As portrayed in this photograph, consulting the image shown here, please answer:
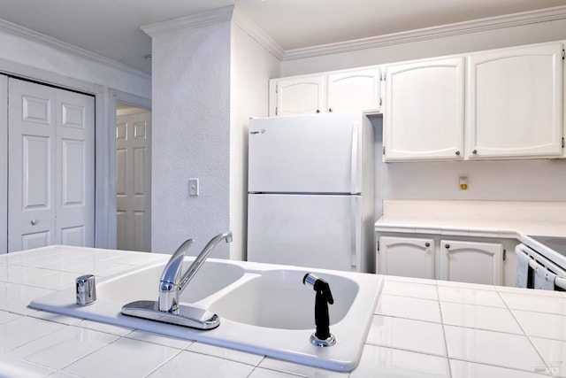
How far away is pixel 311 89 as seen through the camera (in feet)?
9.11

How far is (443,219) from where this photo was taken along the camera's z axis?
8.39 ft

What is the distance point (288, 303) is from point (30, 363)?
0.73 metres

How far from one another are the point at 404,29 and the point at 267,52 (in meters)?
1.11

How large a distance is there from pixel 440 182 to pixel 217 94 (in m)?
1.81

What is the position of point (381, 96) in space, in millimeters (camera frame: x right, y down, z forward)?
(719, -677, 2557)

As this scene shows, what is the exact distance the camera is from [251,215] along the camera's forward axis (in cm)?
250

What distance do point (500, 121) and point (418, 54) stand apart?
891 mm

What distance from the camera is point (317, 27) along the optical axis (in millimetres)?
2688

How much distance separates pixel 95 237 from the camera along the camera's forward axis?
3.36 metres

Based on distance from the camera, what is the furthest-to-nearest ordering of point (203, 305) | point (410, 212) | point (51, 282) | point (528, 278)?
point (410, 212)
point (528, 278)
point (51, 282)
point (203, 305)

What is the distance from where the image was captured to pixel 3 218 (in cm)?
263

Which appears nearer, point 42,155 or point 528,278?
point 528,278

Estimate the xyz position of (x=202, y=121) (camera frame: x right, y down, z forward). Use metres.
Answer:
(-0.57, -0.48, 2.51)

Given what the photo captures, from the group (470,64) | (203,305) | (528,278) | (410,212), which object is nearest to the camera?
(203,305)

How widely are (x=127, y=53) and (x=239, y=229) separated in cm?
200

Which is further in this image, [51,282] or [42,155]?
[42,155]

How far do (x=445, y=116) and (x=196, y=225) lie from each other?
1.89 meters

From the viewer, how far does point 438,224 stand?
2.25 meters

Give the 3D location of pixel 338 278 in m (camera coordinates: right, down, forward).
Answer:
(0.17, 0.28, 1.11)

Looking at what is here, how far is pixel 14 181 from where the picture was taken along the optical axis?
271 cm

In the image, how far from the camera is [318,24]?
103 inches
